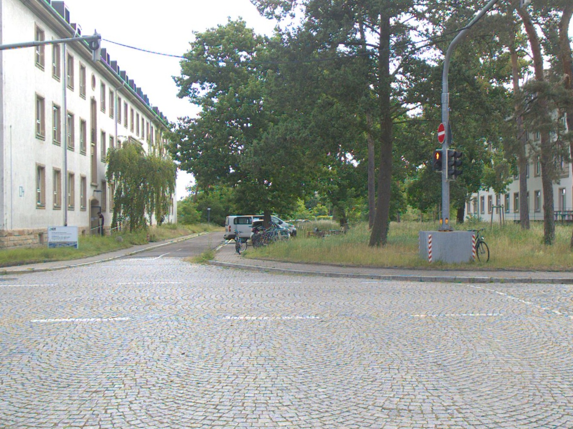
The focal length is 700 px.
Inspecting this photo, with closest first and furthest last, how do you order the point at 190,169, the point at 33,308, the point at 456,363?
the point at 456,363 < the point at 33,308 < the point at 190,169

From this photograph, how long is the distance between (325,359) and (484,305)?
5.37 meters

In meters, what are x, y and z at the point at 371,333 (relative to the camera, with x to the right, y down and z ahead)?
(1.17, 1.55, 9.53)

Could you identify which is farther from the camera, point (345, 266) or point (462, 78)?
point (462, 78)

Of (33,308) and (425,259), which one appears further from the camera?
(425,259)

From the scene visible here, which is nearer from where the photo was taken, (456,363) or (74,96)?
(456,363)

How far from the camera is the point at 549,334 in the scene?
9.22 meters

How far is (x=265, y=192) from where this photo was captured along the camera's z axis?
133 ft

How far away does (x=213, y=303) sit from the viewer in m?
12.9

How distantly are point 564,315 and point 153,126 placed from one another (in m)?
69.0

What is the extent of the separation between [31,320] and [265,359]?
5.08 metres

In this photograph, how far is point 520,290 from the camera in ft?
48.0

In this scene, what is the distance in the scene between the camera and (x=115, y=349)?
853 cm

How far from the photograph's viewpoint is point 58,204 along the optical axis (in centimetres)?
4041

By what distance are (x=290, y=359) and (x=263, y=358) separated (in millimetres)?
306

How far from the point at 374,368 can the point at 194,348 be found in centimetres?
240

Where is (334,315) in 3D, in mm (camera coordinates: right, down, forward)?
(776, 1554, 11214)

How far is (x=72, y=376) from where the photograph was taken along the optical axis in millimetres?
7043

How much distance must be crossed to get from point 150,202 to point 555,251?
106 ft

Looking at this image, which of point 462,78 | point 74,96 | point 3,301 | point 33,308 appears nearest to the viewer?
point 33,308

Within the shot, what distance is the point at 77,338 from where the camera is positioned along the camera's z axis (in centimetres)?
934

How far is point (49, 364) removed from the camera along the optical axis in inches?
304

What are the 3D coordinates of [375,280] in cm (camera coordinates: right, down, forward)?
(241, 169, 1867)
